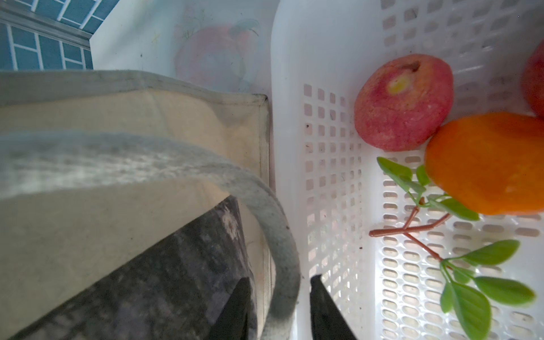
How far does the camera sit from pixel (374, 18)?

10.7 centimetres.

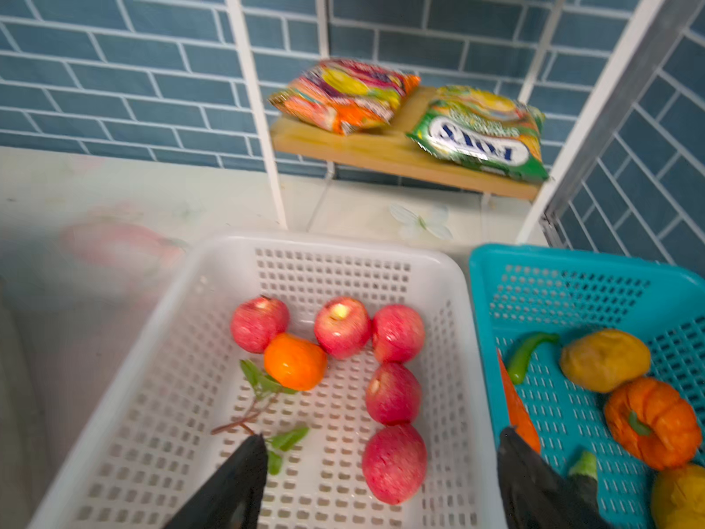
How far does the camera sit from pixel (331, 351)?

30.5 centimetres.

